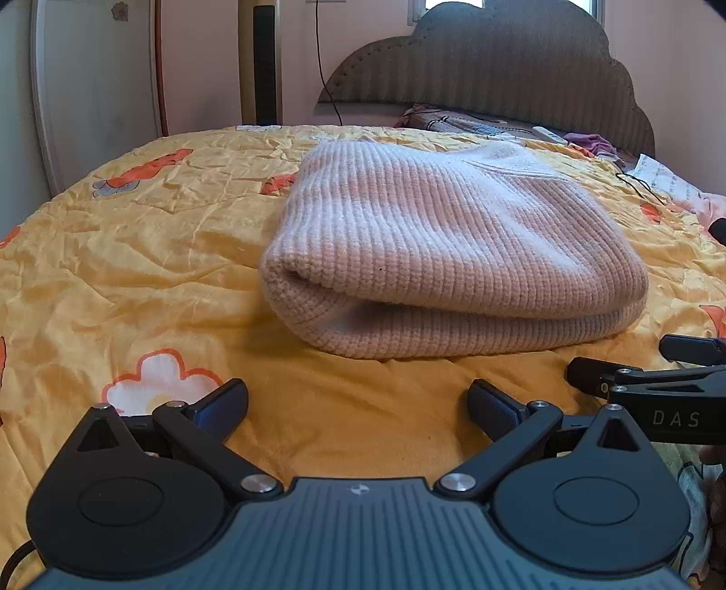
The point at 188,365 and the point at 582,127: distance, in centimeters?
202.0 centimeters

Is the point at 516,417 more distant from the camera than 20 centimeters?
No

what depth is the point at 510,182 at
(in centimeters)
21.7 centimeters

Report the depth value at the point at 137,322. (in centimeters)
16.7 centimeters

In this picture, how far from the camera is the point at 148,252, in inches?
9.0 inches

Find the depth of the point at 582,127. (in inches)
53.6 inches

